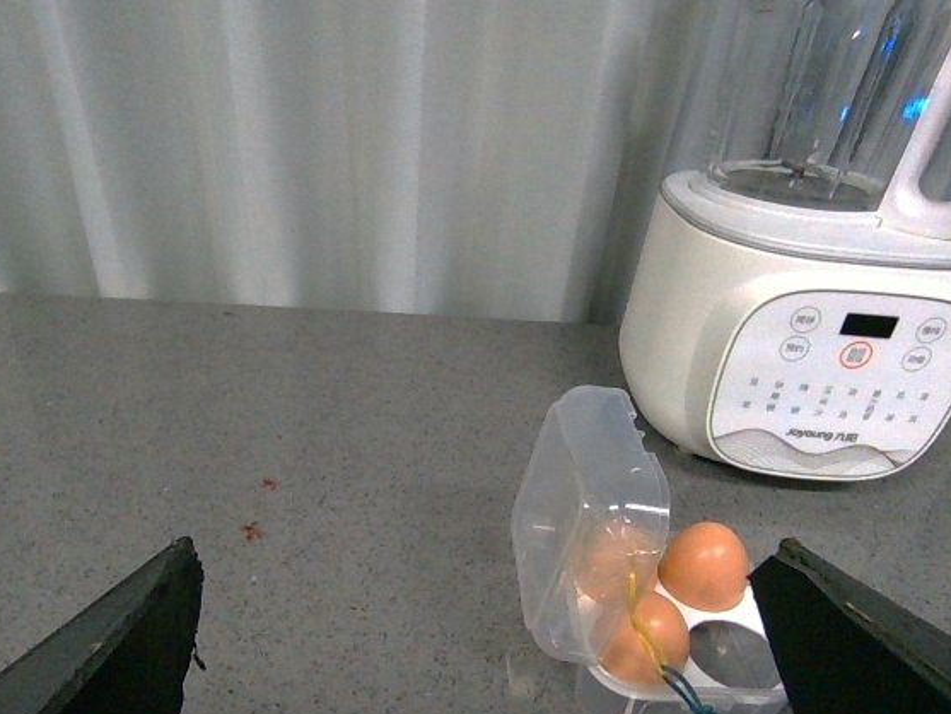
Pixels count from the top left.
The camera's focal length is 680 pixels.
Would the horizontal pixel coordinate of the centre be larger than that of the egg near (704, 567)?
No
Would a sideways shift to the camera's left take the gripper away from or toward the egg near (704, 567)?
Away from
